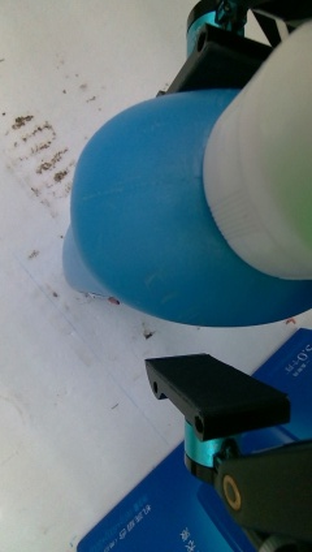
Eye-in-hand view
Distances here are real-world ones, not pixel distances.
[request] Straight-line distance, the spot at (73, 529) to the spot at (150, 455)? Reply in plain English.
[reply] The segment joining the spot at (73, 529) and the spot at (150, 455) has a length of 2.8 inches.
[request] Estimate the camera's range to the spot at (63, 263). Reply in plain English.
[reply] The spot at (63, 263) appears at a camera distance of 8.0 inches.
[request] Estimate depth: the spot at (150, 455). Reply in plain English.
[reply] The range from the camera to the spot at (150, 455) is 8.5 inches.
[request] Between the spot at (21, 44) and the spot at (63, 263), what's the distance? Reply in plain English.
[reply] Taking depth into account, the spot at (21, 44) and the spot at (63, 263) are 6.3 inches apart.
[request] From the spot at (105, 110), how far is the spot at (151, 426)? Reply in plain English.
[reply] A straight line from the spot at (105, 110) to the spot at (151, 426) would be 9.8 inches long.
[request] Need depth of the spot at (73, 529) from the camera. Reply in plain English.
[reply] Looking through the camera, the spot at (73, 529) is about 7.8 inches away.
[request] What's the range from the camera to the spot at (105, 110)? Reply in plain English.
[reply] The z-distance from the camera to the spot at (105, 110) is 8.6 inches.
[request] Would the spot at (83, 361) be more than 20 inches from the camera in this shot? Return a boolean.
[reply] false
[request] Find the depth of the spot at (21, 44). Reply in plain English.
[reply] The spot at (21, 44) is at a depth of 8.0 inches.
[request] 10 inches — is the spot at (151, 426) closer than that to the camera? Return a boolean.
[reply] true
